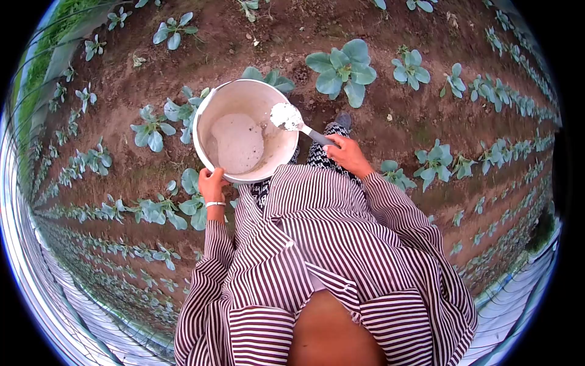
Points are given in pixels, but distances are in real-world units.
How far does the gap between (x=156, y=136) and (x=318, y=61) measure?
1.12 metres

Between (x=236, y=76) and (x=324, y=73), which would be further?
(x=236, y=76)

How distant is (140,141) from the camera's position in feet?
3.36

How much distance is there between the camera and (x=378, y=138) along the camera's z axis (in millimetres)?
1123

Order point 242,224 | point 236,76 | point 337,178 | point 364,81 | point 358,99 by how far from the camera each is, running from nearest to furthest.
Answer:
point 242,224 → point 337,178 → point 364,81 → point 358,99 → point 236,76

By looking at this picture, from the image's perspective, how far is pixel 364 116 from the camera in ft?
3.61

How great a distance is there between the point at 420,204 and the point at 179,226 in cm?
205.0

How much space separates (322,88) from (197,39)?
882 mm

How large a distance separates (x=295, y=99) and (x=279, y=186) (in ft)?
2.67

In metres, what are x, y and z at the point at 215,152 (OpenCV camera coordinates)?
(-0.294, -0.097, 0.792)

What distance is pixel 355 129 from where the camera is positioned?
1138 mm

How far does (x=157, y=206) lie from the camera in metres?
1.22

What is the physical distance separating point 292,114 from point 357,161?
224 millimetres

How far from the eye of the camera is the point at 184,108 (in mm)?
925

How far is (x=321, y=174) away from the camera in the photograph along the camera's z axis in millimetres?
463

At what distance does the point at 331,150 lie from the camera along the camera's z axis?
17.42 inches

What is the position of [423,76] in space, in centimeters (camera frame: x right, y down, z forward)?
(82.5, -57.2, 74.3)

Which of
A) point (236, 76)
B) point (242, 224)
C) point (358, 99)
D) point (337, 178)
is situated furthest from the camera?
point (236, 76)

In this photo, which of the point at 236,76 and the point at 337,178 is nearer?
the point at 337,178

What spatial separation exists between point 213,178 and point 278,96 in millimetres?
319

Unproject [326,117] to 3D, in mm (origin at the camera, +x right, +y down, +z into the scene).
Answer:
(282, -357, 1123)

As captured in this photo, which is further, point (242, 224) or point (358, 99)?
point (358, 99)

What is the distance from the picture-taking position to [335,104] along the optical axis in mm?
1053
